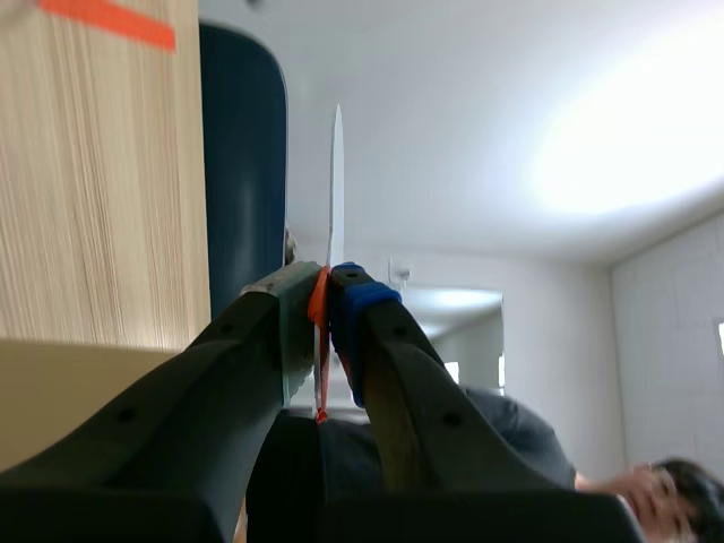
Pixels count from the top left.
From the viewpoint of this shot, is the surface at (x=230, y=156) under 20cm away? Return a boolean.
False
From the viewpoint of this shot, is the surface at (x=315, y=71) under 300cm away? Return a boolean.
True
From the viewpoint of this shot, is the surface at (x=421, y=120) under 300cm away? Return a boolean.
True
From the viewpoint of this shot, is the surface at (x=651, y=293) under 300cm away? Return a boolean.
True
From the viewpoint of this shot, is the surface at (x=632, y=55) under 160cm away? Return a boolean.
True
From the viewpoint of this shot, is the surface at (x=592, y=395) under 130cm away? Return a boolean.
False
